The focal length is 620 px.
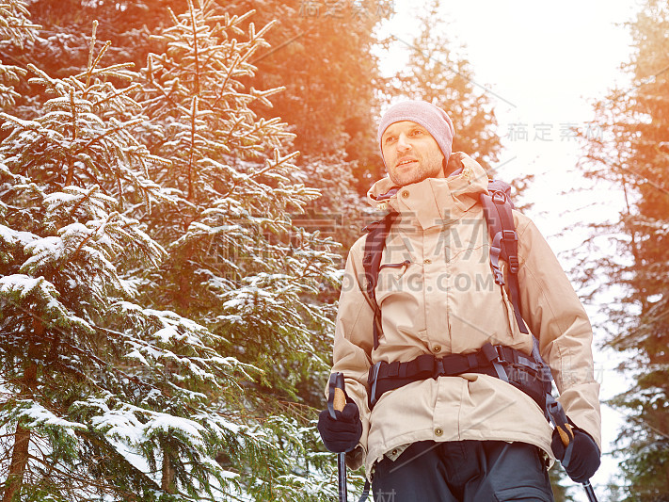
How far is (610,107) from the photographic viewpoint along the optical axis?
18718mm

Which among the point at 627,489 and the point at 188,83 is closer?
the point at 188,83

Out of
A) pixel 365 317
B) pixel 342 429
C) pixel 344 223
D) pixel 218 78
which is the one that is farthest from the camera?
pixel 344 223

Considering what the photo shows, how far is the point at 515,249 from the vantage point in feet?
9.69

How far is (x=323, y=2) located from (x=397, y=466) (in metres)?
12.9

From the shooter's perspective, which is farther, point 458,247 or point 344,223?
point 344,223

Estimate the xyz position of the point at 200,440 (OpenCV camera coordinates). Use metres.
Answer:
(-1.02, 1.44, 4.71)

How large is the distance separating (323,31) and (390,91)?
7281mm

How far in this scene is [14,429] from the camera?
5233mm

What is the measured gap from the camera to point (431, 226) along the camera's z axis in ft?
10.2

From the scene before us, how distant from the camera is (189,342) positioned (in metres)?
5.25

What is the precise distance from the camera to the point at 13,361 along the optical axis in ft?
16.8

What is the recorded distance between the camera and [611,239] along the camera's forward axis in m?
20.0

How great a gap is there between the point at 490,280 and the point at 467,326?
268 millimetres

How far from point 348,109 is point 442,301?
41.9 ft

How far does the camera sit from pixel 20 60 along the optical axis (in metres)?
9.92

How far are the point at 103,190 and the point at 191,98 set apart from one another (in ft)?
6.41

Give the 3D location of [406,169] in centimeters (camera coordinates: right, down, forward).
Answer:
(39, -44, 334)

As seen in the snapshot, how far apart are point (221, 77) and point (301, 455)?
182 inches

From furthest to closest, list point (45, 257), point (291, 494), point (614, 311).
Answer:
point (614, 311) → point (291, 494) → point (45, 257)

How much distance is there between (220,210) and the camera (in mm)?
6468

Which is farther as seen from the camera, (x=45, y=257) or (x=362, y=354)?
(x=45, y=257)

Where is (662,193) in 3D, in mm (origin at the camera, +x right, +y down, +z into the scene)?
(8249, -1443, 15316)
